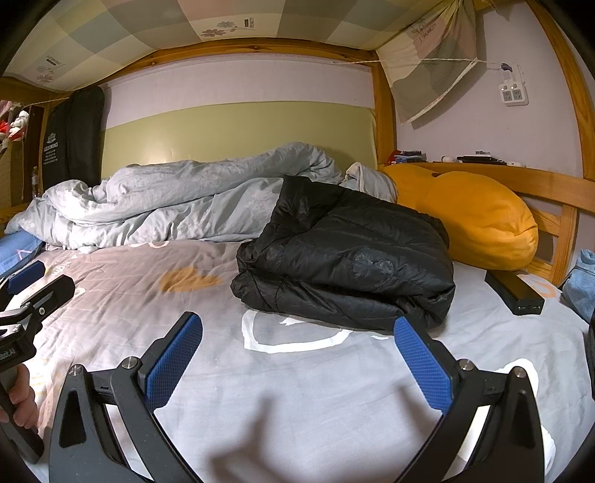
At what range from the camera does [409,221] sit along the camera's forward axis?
30.4 cm

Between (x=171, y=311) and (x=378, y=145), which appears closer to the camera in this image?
(x=171, y=311)

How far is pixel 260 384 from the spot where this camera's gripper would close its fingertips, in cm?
10.5

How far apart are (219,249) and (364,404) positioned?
1.649 ft

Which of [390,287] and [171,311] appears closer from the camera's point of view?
[390,287]

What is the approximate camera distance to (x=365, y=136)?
1.071 meters

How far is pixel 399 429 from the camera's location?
0.115m

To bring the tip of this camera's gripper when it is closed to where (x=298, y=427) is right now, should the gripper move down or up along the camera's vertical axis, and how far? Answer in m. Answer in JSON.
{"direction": "down", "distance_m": 0.098}

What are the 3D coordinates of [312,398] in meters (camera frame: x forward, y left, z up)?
(0.160, -0.014, -0.125)

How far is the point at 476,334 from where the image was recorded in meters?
0.192

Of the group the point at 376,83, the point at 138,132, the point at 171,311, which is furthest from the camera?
the point at 376,83

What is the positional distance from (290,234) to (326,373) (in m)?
0.169

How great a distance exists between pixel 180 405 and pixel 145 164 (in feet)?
3.683

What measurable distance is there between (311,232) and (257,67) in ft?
3.522

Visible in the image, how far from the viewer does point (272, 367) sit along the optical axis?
0.200 metres

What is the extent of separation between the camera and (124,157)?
2.784ft

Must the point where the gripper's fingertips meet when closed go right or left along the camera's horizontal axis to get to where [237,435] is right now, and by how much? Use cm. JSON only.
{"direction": "left", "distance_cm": 4.6}

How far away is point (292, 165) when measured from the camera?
84.6cm

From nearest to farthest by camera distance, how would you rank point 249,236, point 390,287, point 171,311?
point 390,287, point 171,311, point 249,236

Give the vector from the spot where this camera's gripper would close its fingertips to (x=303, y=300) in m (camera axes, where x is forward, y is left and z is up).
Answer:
(0.134, -0.007, -0.024)

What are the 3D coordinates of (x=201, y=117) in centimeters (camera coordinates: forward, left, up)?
(88.9, 45.2, 62.2)

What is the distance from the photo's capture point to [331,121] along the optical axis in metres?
1.017

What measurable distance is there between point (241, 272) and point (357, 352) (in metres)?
0.186

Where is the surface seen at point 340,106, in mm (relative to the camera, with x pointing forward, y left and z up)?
(1000, -224, 727)

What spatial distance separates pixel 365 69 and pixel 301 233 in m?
1.244

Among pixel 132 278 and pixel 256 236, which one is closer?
pixel 132 278

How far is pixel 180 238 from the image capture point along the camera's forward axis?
61.0 cm
